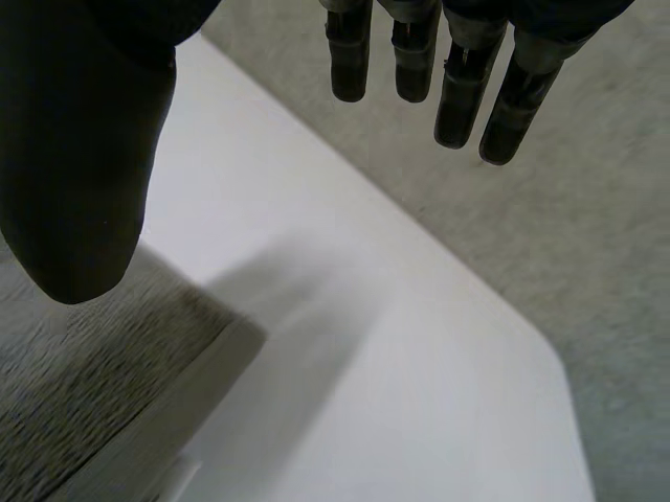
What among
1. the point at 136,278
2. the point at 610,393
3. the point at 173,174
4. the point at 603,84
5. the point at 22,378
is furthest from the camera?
the point at 610,393

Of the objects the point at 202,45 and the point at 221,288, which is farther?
the point at 202,45

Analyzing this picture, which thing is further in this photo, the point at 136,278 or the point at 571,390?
the point at 571,390

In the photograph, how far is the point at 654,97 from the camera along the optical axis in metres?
0.412

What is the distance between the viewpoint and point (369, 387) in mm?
264

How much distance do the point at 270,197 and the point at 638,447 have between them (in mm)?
582

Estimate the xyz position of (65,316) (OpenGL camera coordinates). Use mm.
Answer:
(-115, -30, -176)

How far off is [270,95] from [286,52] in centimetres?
5.8

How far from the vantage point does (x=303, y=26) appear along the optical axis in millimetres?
518

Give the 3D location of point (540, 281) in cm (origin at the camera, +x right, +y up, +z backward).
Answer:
(26.4, -4.3, -51.7)

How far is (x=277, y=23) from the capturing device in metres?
0.528

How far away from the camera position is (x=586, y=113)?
43.8 cm

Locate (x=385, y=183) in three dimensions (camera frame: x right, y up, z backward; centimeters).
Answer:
(7.2, 8.5, -54.8)

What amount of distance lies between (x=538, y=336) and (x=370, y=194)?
0.923ft

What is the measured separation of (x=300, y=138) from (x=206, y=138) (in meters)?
0.167

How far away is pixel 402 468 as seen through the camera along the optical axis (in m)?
0.230

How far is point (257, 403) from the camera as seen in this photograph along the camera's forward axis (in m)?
0.207

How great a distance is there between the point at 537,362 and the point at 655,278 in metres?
0.166

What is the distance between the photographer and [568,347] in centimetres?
53.1

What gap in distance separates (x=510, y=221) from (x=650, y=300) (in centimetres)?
18.2

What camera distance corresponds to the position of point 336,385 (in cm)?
24.8

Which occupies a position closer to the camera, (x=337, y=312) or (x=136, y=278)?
(x=136, y=278)

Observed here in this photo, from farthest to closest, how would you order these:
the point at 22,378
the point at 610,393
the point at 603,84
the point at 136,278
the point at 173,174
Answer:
the point at 610,393 → the point at 603,84 → the point at 173,174 → the point at 136,278 → the point at 22,378
